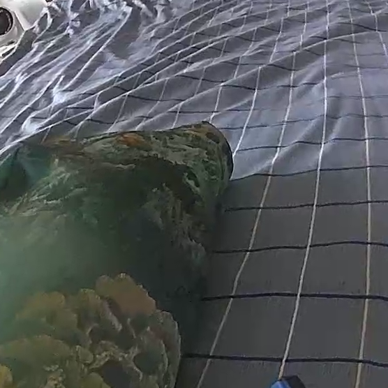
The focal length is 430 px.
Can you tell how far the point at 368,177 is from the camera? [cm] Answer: Approximately 36.6cm
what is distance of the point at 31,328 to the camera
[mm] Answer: Approximately 196mm
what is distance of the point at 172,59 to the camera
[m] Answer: Approximately 0.775m
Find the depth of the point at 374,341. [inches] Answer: Approximately 9.0in
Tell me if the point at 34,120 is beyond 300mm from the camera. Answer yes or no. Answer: Yes
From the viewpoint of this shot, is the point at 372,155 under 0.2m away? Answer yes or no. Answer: No
